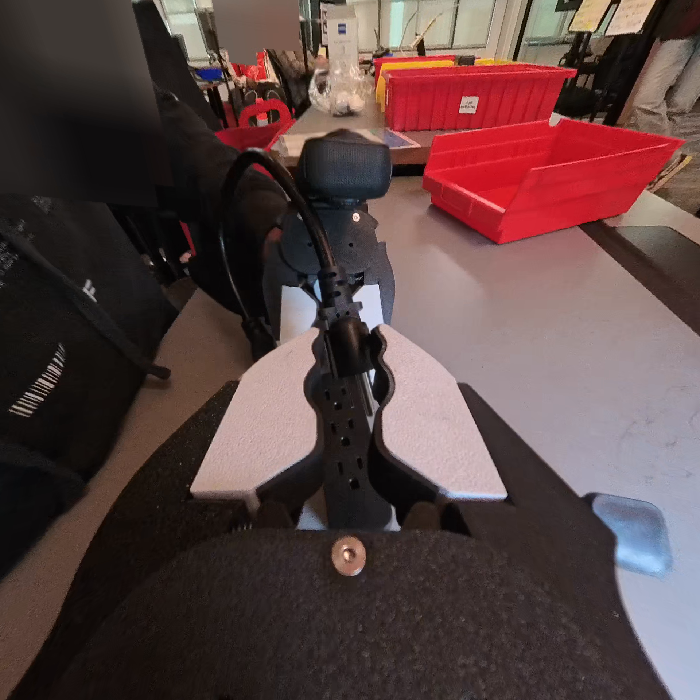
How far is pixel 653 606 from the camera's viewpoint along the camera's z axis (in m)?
0.159

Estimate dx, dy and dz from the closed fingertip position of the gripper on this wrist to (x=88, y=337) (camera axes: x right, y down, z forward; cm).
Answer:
(-19.5, -0.1, 7.5)

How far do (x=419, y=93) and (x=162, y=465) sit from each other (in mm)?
905

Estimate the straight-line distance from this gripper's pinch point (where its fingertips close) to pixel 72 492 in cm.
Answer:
22.0

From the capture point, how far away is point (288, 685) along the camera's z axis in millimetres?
37

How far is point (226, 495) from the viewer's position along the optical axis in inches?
2.47

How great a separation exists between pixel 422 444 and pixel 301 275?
17.7 centimetres

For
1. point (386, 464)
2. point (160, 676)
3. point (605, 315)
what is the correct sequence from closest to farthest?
point (160, 676) < point (386, 464) < point (605, 315)

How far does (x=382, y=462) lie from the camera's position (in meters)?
0.071

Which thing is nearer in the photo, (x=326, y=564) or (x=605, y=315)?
(x=326, y=564)

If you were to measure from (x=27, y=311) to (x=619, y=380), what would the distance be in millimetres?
452

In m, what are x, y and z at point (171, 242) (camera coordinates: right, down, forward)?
(-0.488, -0.293, 0.803)

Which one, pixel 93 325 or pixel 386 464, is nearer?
pixel 386 464

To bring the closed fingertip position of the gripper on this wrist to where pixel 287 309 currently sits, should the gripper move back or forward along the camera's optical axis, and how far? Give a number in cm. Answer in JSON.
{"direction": "forward", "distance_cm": 7.3}

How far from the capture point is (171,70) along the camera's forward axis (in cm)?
85.2

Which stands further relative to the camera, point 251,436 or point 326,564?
point 251,436

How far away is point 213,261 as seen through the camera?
1.255 ft

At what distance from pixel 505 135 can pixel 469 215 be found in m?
0.217

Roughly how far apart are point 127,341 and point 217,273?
15.8cm

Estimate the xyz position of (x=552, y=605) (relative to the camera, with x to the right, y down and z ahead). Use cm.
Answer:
(3.0, 3.8, 4.4)

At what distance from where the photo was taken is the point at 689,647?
0.148 m

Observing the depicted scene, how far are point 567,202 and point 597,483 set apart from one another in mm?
394

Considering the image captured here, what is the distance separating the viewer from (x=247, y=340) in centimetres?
31.3

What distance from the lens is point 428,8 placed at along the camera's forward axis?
487.1 cm

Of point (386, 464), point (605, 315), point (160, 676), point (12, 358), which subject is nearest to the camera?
point (160, 676)

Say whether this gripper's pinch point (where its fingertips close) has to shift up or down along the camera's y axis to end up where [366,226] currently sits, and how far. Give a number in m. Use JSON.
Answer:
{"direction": "up", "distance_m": 0.084}

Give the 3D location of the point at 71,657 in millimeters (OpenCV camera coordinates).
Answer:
(-40, 44, 42)
